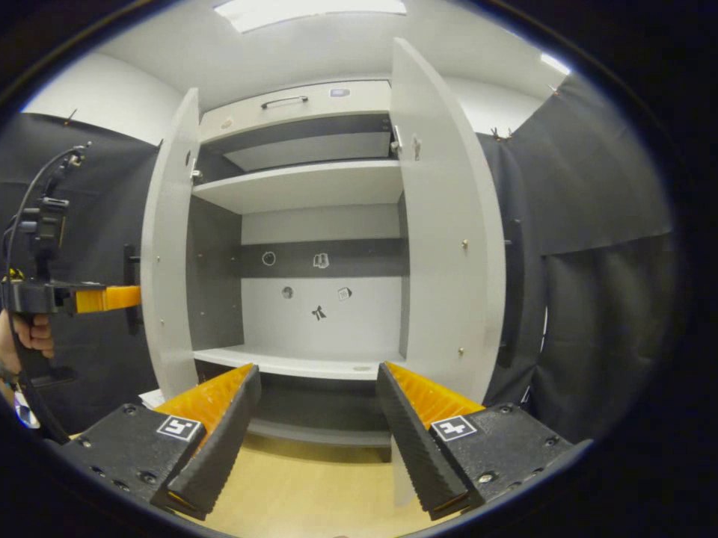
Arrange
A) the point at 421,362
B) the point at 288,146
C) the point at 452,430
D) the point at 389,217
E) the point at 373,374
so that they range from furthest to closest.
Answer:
the point at 389,217 > the point at 288,146 > the point at 373,374 > the point at 421,362 > the point at 452,430

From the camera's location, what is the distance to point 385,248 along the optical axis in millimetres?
692

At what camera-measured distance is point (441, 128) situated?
0.615 ft

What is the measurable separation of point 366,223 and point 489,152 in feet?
2.94

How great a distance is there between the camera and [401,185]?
1.707 ft

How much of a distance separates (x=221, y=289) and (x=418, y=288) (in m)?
0.53

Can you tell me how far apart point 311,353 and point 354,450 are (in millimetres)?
358

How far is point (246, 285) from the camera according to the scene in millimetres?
712

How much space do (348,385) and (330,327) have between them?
0.21 metres

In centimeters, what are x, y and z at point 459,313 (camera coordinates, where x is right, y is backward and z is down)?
(9.0, -19.6, 4.3)

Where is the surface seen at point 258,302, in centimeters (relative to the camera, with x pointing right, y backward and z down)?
(-31.9, -71.3, 12.1)

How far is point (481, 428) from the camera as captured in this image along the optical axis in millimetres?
64

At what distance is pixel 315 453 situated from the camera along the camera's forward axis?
46.0 centimetres

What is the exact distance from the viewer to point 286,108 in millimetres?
429

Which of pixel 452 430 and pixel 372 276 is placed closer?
pixel 452 430

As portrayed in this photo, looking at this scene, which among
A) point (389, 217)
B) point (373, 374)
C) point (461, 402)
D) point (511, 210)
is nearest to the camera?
point (461, 402)

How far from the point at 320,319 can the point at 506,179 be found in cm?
111.9

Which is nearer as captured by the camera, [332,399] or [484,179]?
[484,179]

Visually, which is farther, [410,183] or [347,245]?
[347,245]

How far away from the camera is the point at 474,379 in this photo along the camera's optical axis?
0.482ft

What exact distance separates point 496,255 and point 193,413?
0.20m

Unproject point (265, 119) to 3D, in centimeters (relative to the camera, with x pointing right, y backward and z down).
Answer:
(-19.6, -42.8, -40.1)

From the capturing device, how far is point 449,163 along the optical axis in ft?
0.63
